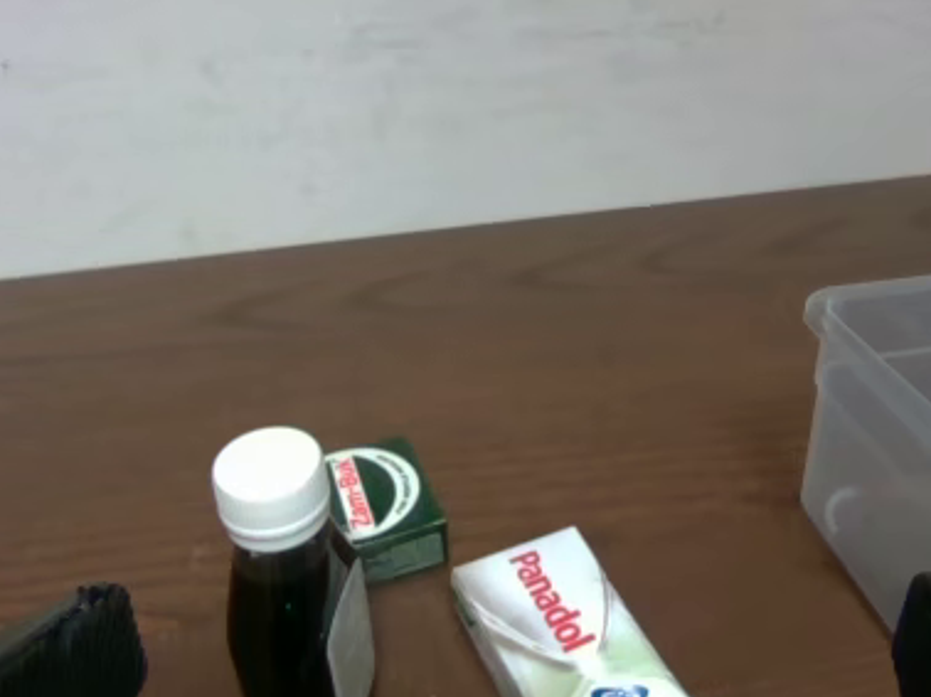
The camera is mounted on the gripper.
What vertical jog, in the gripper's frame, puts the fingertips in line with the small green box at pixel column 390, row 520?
Down by 13.0 centimeters.
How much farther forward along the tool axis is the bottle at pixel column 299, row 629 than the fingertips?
About 9.1 centimeters.
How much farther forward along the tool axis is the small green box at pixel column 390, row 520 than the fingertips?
About 17.9 centimeters.
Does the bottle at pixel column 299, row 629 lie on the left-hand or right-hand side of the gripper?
Left.
